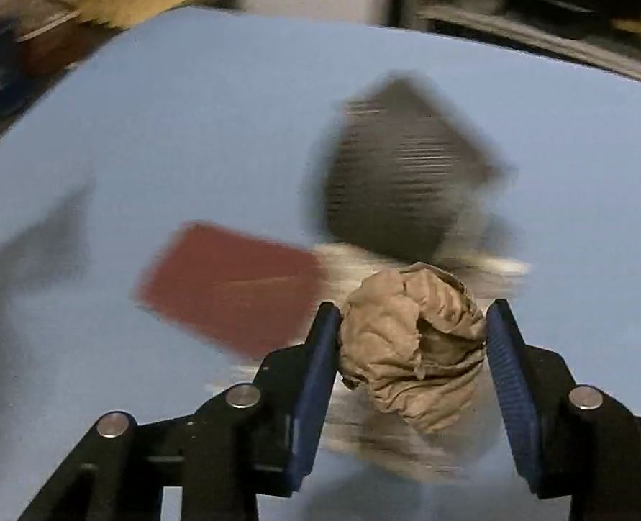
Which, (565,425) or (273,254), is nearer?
(565,425)

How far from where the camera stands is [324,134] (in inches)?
11.41

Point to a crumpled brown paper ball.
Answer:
(413, 351)

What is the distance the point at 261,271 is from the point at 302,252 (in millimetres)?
21

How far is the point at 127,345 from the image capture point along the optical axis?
0.197 meters

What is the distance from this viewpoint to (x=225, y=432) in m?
0.072

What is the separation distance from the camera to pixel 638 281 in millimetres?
200

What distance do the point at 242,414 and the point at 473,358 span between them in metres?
0.066

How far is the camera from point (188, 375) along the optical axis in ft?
0.613

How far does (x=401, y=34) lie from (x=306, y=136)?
0.175 m

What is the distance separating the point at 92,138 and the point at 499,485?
341 millimetres

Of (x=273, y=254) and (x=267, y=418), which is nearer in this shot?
(x=267, y=418)

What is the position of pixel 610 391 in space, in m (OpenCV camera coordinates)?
(0.128, 0.065, 0.165)

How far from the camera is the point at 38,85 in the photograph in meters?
0.535

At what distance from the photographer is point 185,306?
204mm

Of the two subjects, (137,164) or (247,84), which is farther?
(247,84)

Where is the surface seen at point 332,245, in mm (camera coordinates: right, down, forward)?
(6, -8, 223)

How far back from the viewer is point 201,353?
0.636 feet
